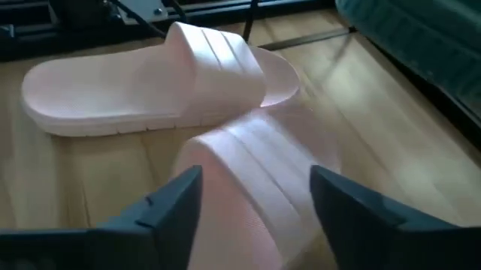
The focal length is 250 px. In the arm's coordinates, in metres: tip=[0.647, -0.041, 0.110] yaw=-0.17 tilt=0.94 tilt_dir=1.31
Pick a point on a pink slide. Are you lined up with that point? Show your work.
Pink slide: pixel (191, 82)
Going straight down, the gripper lands at: (237, 228)
Offset right in the picture: about -0.047 m
Offset up in the picture: about 0.109 m
Picture right, in the arm's axes = (cos(yaw), sin(yaw)) = (cos(-0.17), sin(-0.17)) = (0.986, -0.169)
Picture up, in the arm's axes = (-sin(yaw), cos(yaw)) = (0.169, 0.986)
Move = offset right * picture right + offset up * picture up = -0.047 * (0.986, -0.169) + 0.109 * (0.169, 0.986) = (-0.028, 0.115) m
New position = tip + move = (0.647, -0.041) + (-0.028, 0.115) = (0.619, 0.074) m
Length of the move = sqrt((-0.028)^2 + 0.115^2) = 0.118 m
Lined up (within 0.02 m)? 0.118 >= 0.02, so no
